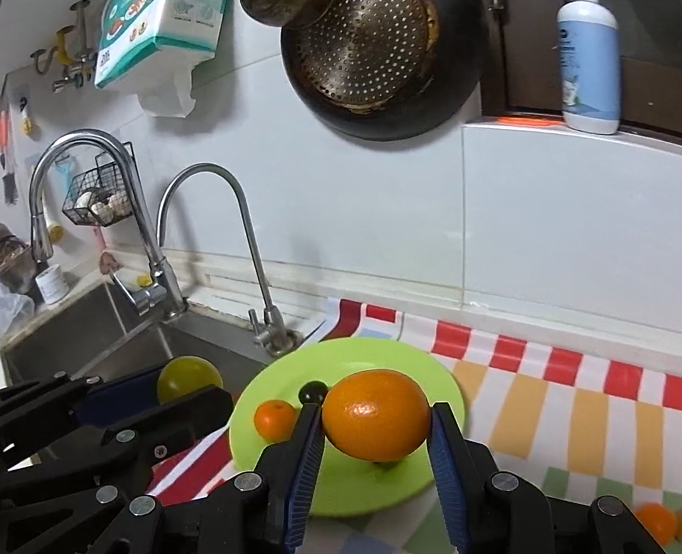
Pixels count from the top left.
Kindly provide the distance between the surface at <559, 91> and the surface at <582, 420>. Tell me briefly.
Roughly 0.341 metres in a straight line.

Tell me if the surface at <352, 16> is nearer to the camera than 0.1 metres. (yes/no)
no

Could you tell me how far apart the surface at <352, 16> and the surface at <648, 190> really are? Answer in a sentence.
It's about 0.318 metres.

